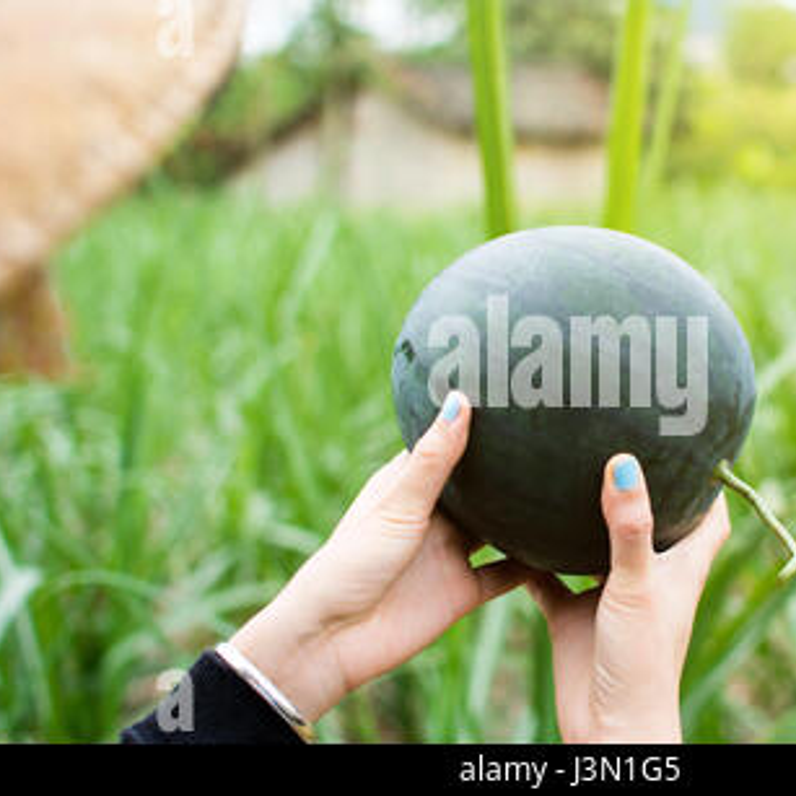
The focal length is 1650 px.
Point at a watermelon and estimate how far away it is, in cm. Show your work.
Pixel: (576, 387)
Edge pixels: (395, 348), (748, 426)
Span in the image = √((748 − 395)² + (426 − 348)²) = 362 px
Actual span ≈ 15.5 cm
Depth = focal length × actual span ÷ span in the image = 1650 × 15.5 ÷ 362 = 70.6 cm
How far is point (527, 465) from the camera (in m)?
0.713
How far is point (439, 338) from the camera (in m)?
0.716
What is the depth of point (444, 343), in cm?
71.5
